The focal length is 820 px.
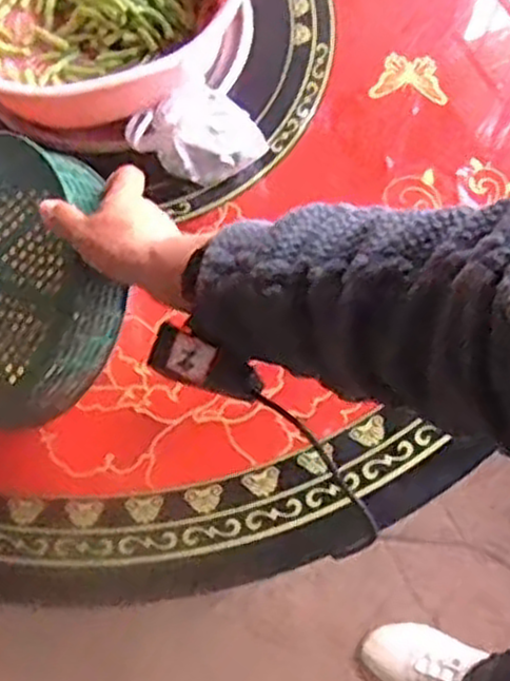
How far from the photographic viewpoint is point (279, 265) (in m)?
0.433

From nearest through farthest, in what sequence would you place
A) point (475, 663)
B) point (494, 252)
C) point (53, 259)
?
point (494, 252), point (53, 259), point (475, 663)

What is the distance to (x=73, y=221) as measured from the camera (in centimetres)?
56.3

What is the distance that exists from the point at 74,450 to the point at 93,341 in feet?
0.507

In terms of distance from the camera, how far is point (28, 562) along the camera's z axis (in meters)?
0.696

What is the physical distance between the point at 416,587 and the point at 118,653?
45.1 cm

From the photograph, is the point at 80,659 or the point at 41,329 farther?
the point at 80,659

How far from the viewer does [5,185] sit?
0.637m

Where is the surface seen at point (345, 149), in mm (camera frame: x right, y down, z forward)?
(90, -193, 818)

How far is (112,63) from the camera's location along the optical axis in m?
0.809

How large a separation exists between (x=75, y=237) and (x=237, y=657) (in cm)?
85.3

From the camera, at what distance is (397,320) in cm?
38.8

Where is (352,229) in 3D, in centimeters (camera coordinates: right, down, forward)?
(5.0, -5.7, 41.7)

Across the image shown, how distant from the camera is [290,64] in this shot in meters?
0.832

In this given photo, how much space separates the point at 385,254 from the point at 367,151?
45.5cm

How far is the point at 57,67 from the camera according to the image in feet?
2.638

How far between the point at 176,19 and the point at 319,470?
1.511ft

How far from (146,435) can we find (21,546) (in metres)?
0.141

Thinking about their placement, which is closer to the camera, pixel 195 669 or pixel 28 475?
pixel 28 475

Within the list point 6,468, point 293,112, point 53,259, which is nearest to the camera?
point 53,259

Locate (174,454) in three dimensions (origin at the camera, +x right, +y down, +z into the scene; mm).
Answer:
(-73, 102, 738)

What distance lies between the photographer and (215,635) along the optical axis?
1.221 metres

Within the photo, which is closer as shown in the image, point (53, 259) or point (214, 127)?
point (53, 259)
